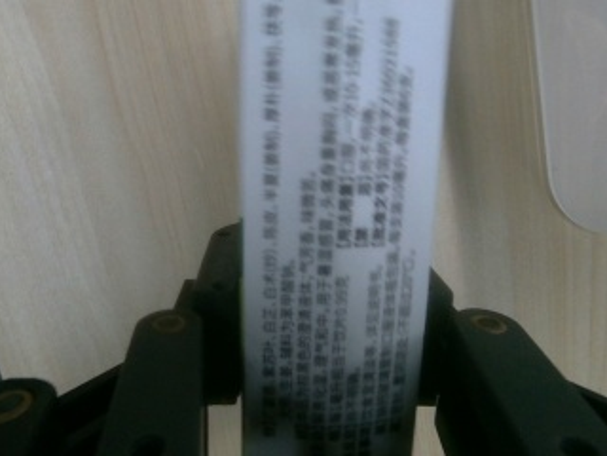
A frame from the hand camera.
The camera is separated from pixel column 606, row 240 by 17.3 cm.
Out of pixel column 361, row 436 and pixel column 103, row 232, the one further from the camera is pixel column 103, row 232.
Between pixel column 31, row 33 and pixel column 55, row 325, the lens is nearest to pixel column 31, row 33.
Pixel column 228, row 274 and pixel column 598, row 132 differ in depth, and the closer of them is pixel column 228, row 274.
As the crow flies, pixel column 361, row 436 to pixel column 598, row 132 is 14.5 cm.
Between pixel column 103, row 232 and pixel column 228, row 274, the distance is 8.6 cm.
A straight line from pixel column 55, row 325 to pixel column 606, row 240 would be 21.8 cm long.
